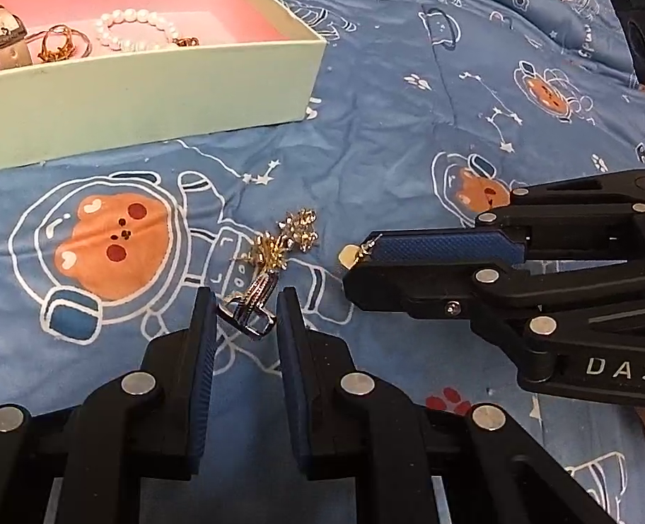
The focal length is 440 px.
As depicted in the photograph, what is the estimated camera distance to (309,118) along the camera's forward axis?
0.739 feet

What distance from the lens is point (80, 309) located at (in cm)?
12.4

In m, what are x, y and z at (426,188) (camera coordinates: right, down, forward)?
(0.055, -0.037, 0.221)

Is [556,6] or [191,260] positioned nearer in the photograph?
[191,260]

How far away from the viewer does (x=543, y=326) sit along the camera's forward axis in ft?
0.313

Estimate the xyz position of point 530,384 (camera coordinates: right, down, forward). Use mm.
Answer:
(54, 33, 100)

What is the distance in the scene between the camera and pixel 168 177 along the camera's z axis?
166 mm

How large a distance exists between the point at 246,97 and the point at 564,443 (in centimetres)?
20.9

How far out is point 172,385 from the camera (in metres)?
0.082

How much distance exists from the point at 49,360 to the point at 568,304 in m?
0.147

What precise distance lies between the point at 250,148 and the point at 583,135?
1.066 ft

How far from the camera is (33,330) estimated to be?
11.3cm

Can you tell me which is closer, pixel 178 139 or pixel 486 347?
pixel 486 347

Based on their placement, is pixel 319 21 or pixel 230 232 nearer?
pixel 230 232

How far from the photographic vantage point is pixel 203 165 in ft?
0.582

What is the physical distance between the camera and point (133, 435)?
0.227ft

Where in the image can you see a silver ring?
[249,310]

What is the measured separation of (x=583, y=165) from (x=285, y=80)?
0.874ft
